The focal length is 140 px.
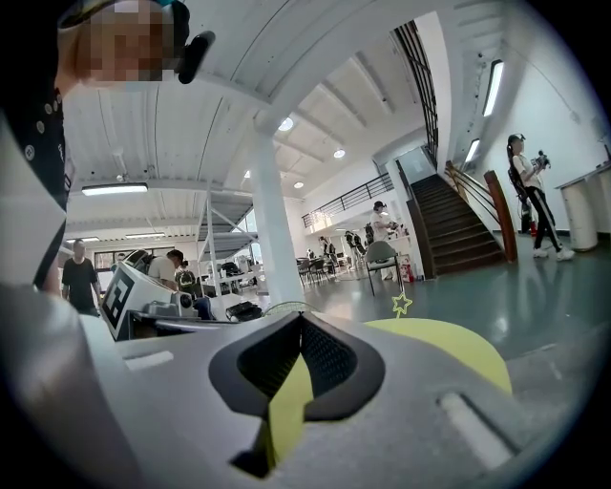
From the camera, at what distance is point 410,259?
2.045 meters

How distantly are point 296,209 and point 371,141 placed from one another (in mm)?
5222

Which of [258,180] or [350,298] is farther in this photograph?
[350,298]

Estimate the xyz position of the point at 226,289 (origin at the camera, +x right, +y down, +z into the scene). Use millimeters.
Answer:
(-2928, 1794, 4977)

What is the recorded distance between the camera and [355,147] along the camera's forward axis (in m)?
5.999

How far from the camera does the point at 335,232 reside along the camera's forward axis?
750.0 cm

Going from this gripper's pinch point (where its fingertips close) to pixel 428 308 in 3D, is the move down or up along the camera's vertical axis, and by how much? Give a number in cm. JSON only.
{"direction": "down", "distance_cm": 58.1}

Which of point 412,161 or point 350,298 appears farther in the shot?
point 412,161

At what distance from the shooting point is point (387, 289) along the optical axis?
197.3 cm

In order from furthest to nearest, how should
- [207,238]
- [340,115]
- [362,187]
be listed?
[362,187] → [340,115] → [207,238]

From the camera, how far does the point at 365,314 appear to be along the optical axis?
4.706ft

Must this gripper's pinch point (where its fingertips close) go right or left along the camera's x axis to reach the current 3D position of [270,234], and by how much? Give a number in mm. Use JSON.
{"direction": "left", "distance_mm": 280}

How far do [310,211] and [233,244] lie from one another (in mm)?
6871

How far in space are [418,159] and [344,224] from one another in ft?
15.474

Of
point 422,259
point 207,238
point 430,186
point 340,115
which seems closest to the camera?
point 207,238

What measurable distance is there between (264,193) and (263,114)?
96.7 centimetres

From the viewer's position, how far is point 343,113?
446.8cm

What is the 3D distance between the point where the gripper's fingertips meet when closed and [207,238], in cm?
137.3

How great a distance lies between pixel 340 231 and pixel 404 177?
13.025ft

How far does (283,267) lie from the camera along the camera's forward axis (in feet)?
4.020

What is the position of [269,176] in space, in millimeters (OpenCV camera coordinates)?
(-346, -672, 1369)

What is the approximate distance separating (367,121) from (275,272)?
7.304m

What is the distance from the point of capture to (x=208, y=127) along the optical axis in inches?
50.92

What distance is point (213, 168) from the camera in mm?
2025

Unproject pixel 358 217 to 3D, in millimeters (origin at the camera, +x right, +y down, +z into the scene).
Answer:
(2494, -1161, 6339)

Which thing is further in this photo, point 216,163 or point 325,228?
point 325,228

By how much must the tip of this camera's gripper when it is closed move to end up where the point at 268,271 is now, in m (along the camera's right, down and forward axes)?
(-0.301, 0.202, 1.126)
